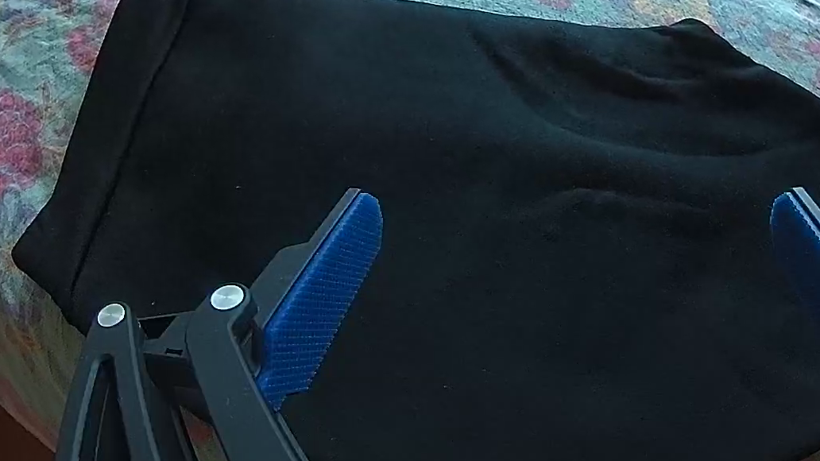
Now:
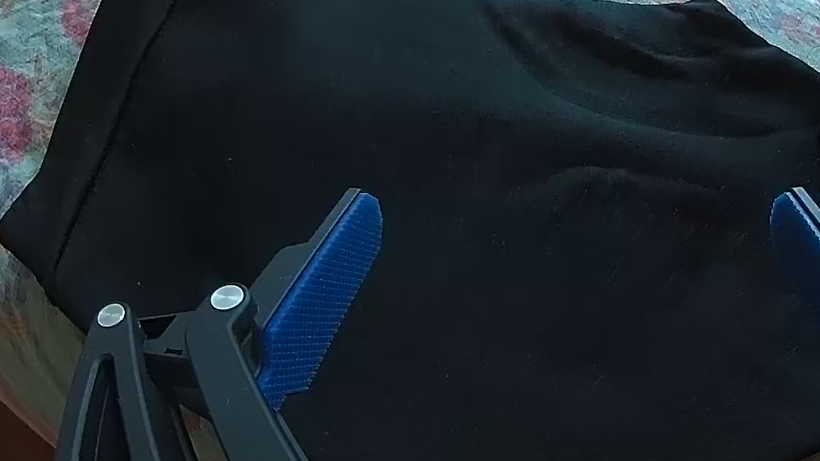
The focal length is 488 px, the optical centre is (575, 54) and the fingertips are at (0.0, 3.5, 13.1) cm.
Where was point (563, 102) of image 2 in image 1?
[554, 127]
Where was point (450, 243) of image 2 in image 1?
[449, 258]
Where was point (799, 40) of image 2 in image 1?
[787, 57]
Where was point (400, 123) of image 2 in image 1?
[398, 147]
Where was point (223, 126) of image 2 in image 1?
[230, 153]
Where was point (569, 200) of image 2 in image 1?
[562, 220]
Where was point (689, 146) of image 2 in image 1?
[678, 165]
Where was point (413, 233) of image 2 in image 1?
[413, 248]
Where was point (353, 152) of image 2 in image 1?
[355, 173]
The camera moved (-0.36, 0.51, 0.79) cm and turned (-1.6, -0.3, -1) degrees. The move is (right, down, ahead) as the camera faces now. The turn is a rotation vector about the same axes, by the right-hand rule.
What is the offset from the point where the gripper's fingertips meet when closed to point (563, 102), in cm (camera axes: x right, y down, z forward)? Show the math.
Same point in image 1: (554, 127)
Lens distortion: small
Without the rotation = (554, 127) rotated by (1.6, 0.3, 1) degrees = (555, 113)
Parallax in y = 113 - 102 = 11 px
Pixels from centre = 113 - 54 = 59 px
Depth = (focal length * move down - pixels from centre * move ahead) / parallax = (488 * 0.51 - 59 * 0.79) / 11 = (248.88 - 46.61) / 11 = 202.27 / 11 = 18.4 cm
Right of the camera = (x - centre x) * depth / focal length = (563 - 575) * 18.4 / 488 = -0.5 cm
Down from the camera = (y - centre y) * depth / focal length = (102 - 54) * 18.4 / 488 = 1.8 cm
From the fingertips = (right, down, depth) - fingertips = (-0.5, 1.8, 18.4) - (0.0, 3.5, 13.1) = (-0.5, -1.7, 5.3) cm
Between the fingers? no
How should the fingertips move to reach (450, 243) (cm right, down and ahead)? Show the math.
Same point in image 1: (449, 258)
Lens distortion: too large to triangulate
Depth by eye ≈ 13.9 cm
Right of the camera ≈ -3.8 cm
Down from the camera ≈ 5.8 cm
From the fingertips = (right, down, depth) - fingertips = (-3.8, 5.8, 13.9) - (0.0, 3.5, 13.1) = (-3.8, 2.3, 0.8) cm
Between the fingers? no
